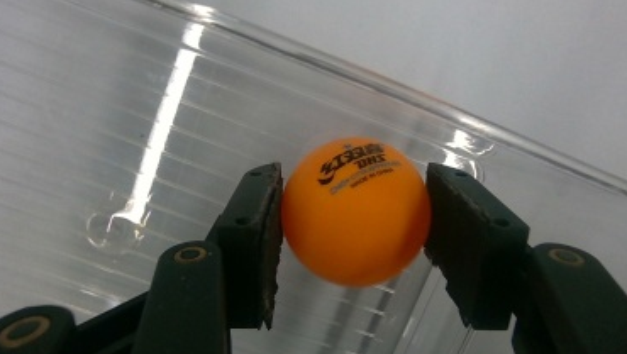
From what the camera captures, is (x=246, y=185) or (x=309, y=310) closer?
(x=246, y=185)

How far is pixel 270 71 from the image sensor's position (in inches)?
5.50

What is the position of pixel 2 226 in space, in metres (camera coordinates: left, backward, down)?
(0.128, -0.154, 0.020)

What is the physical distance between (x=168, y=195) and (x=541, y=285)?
0.431ft

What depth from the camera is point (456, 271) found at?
0.078 metres

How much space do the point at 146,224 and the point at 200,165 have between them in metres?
0.034

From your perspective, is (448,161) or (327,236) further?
(448,161)

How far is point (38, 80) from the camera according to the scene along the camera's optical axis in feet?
0.463

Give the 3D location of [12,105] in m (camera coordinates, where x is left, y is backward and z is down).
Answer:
(0.116, -0.143, -0.028)

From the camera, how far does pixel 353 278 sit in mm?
80

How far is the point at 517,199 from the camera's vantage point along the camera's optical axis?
0.149 m

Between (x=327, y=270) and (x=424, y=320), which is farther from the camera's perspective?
(x=424, y=320)

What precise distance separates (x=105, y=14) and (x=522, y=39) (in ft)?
0.517

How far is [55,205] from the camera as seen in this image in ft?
0.496

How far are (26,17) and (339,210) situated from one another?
0.472ft

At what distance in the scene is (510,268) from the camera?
6.8 cm

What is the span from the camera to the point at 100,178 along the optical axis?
0.148 meters

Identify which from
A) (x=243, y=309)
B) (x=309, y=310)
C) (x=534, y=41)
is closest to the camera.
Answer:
(x=243, y=309)

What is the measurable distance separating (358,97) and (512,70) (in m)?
0.061

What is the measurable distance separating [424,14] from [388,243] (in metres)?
0.099

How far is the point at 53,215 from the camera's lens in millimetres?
152

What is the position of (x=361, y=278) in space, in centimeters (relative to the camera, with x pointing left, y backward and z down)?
(-1.1, -8.0, 2.2)

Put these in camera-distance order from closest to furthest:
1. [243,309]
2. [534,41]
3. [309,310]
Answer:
[243,309], [534,41], [309,310]
